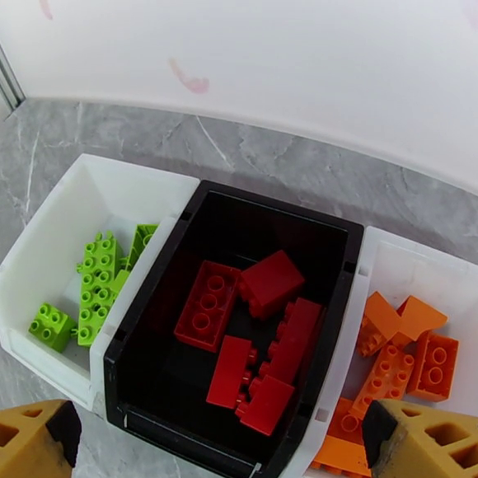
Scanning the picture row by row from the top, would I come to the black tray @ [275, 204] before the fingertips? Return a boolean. True.
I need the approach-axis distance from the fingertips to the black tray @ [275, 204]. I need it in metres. 0.162 metres.
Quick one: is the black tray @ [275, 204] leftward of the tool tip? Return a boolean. false
